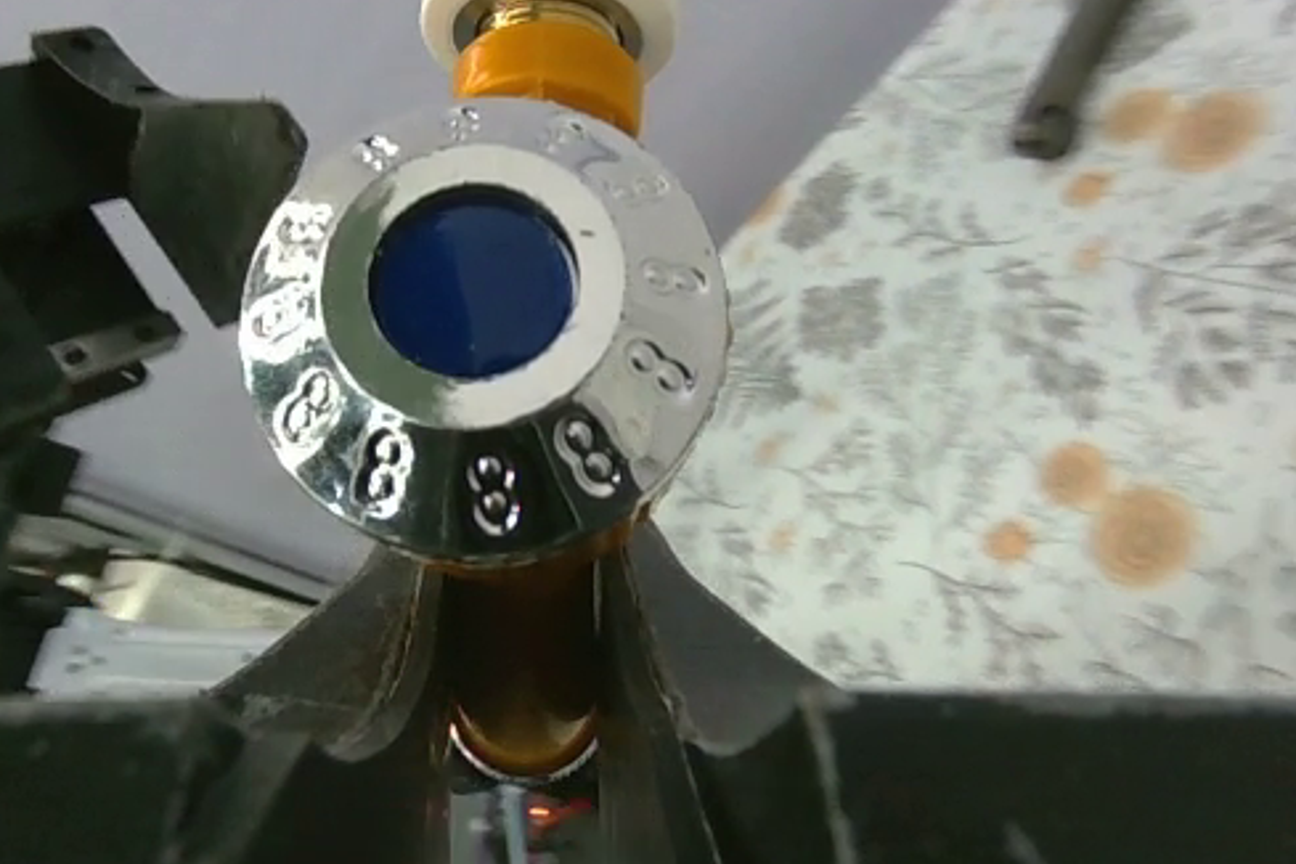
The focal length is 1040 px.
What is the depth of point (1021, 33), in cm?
55.7
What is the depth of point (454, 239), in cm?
8.8
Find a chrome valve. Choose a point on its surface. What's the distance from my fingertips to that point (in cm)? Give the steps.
Where the fingertips would meet: at (529, 510), depth ~ 14.9 cm
Chrome valve: at (486, 324), depth ~ 8.5 cm
Ahead = object depth - fingertip depth = 8.5 - 14.9 = -6.4 cm
Right of the fingertips ~ -0.3 cm
Down from the fingertips ~ -2.3 cm
Total distance = sqrt(ahead**2 + right**2 + down**2) = sqrt((-6.4)**2 + (-0.3)**2 + (-2.3)**2) = 6.8 cm
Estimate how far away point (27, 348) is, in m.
0.241
